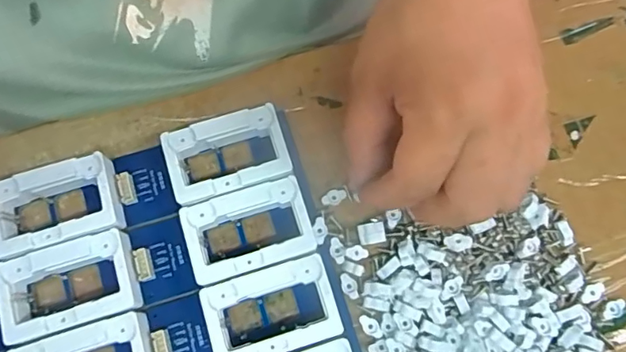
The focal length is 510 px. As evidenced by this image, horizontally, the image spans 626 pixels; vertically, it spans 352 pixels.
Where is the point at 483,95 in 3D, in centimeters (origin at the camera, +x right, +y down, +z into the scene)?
(6.7, -3.1, 19.8)

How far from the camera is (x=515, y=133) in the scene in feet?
0.697

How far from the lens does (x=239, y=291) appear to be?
0.795 feet

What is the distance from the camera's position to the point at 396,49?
0.687 feet

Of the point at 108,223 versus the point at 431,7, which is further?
the point at 108,223

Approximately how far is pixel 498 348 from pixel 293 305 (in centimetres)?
10.0

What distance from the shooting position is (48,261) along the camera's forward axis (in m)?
0.244

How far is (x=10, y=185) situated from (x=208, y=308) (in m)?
0.118

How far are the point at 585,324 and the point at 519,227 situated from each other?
0.181 ft

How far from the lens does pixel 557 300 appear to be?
0.827ft

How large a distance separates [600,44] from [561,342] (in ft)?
0.575

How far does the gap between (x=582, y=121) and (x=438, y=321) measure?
0.141m

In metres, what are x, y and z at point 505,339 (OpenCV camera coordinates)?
(0.091, 0.077, 0.240)

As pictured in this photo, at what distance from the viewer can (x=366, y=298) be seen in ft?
0.829

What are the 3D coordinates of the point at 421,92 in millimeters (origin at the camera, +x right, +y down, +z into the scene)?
(43, -33, 200)

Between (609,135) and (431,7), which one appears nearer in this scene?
(431,7)

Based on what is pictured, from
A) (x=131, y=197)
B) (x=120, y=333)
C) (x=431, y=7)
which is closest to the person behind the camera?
(x=431, y=7)

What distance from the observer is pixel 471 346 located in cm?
24.0

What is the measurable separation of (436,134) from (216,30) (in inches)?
5.15

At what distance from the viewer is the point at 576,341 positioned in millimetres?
246

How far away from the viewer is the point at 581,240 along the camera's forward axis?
26.5 cm

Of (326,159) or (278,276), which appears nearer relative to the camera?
(278,276)

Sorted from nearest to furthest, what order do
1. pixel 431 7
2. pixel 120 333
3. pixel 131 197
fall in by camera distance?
1. pixel 431 7
2. pixel 120 333
3. pixel 131 197
